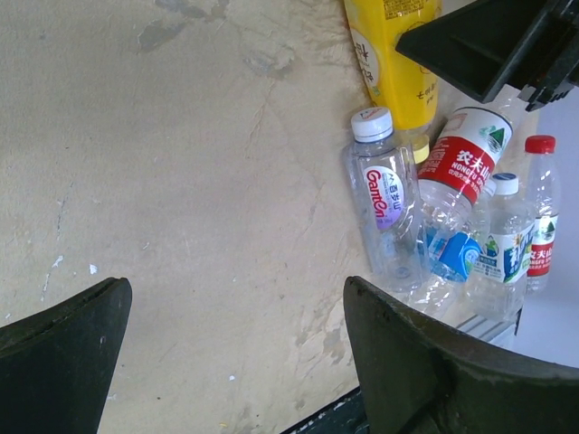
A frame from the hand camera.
**Question:** Is there more horizontal room between the yellow-labelled bottle located at [400, 81] and the left edge of the photo than between it and the right edge?
**Answer:** Yes.

**Question:** In a horizontally flipped print of this photo, which half, left or right, should you tell a friend to check for the yellow-labelled bottle located at [400, 81]?
**Answer:** Left.

